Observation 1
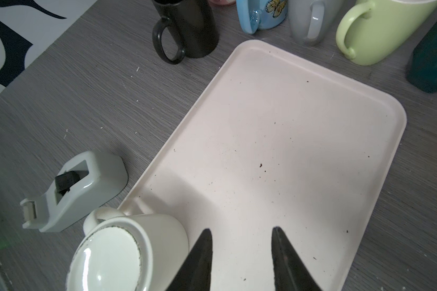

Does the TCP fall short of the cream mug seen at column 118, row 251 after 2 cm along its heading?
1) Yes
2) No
1
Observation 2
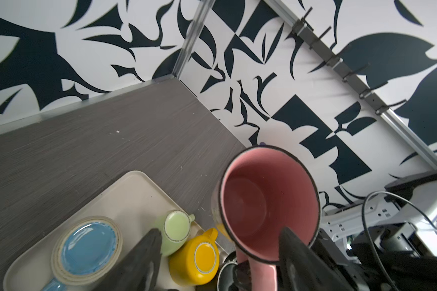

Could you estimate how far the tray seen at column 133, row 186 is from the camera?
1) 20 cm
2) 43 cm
2
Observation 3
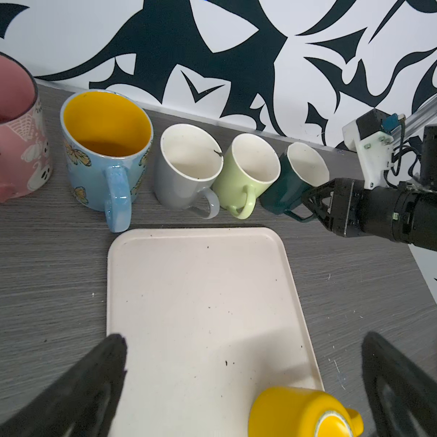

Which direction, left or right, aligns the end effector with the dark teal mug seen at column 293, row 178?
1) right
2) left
1
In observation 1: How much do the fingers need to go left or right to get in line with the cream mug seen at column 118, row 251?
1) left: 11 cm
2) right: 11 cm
1
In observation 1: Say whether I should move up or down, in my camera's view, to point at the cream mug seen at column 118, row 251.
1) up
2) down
2
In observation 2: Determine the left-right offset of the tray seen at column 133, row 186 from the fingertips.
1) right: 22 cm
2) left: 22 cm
2
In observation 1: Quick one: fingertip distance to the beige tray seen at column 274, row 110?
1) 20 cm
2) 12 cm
1
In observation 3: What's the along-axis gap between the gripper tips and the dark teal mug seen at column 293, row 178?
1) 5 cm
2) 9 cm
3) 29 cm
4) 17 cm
3
